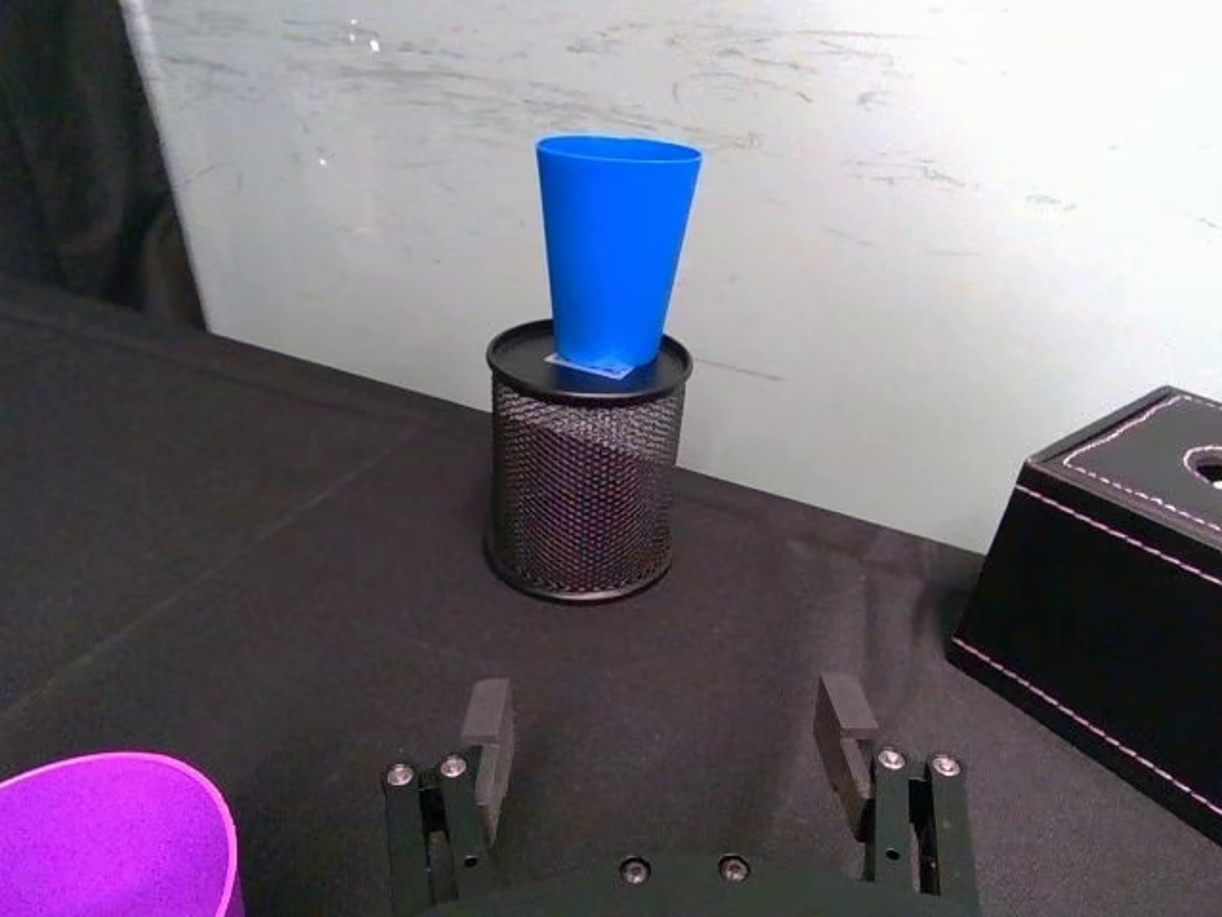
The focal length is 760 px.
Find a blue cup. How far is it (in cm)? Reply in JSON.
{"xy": [617, 191], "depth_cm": 25.4}
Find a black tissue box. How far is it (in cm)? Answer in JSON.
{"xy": [1093, 619], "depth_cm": 25.2}
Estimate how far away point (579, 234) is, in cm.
26.4
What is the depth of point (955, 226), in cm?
53.6
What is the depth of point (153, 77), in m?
0.832
